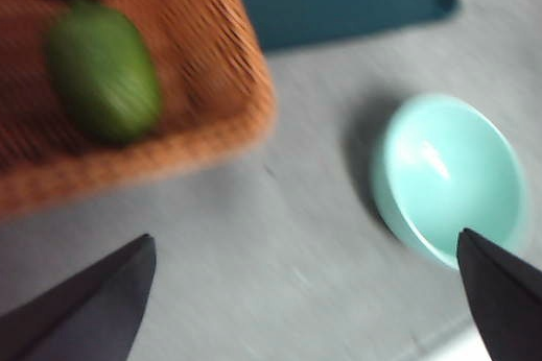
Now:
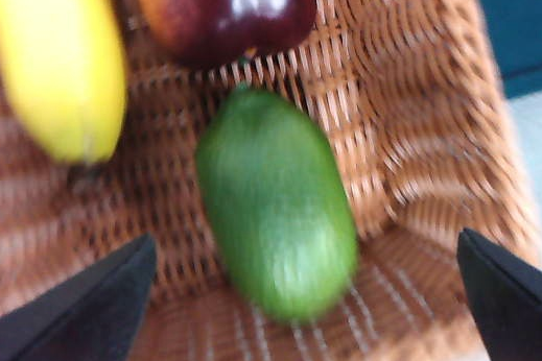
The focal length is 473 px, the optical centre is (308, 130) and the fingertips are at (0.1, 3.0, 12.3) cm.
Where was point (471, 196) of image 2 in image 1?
[233, 69]
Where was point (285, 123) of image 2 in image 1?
[109, 15]
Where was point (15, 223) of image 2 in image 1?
out of view
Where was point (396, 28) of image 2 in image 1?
out of view
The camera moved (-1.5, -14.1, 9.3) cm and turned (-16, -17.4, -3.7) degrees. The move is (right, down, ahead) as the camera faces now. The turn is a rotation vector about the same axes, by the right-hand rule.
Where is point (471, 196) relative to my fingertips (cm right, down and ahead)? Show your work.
In image 1: (233, 69)
Lens distortion: small
Corrected for the turn = (233, 69) rotated by (16, 17.4, 3.7) degrees = (387, -75)
Parallax in y = -75 - 196 = -271 px
Pixels from centre = -75 - 130 = -205 px
Depth = (focal length × move down - pixels from centre × move ahead) / parallax = (473 × (-14.1) - (-205) × 9.3) / (-271) = (-6669.3 - (-1906.5)) / (-271) = -4762.8 / (-271) = 17.6 cm
Right of the camera = (x - centre x) × depth / focal length = (471 - 308) × 17.6 / 473 = 6.1 cm
Down from the camera = (y - centre y) × depth / focal length = (196 - 130) × 17.6 / 473 = 2.5 cm
Offset = (right, down, depth) - fingertips = (6.1, 2.5, 17.6) - (0.1, 3.0, 12.3) = (6.0, -0.5, 5.3) cm
Between the fingers? no
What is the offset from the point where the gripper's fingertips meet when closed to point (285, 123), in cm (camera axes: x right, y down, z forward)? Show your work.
In image 1: (109, 15)
Lens distortion: small
Corrected for the turn = (109, 15) rotated by (16, 17.4, 3.7) degrees = (263, -133)
Parallax in y = -133 - 123 = -256 px
Pixels from centre = -133 - 130 = -263 px
Depth = (focal length × move down - pixels from centre × move ahead) / parallax = (473 × (-14.1) - (-263) × 9.3) / (-256) = (-6669.3 - (-2445.9)) / (-256) = -4223.4 / (-256) = 16.5 cm
Right of the camera = (x - centre x) × depth / focal length = (285 - 308) × 16.5 / 473 = -0.8 cm
Down from the camera = (y - centre y) × depth / focal length = (123 - 130) × 16.5 / 473 = -0.2 cm
Offset = (right, down, depth) - fingertips = (-0.8, -0.2, 16.5) - (0.1, 3.0, 12.3) = (-0.9, -3.2, 4.2) cm
Between the fingers? no
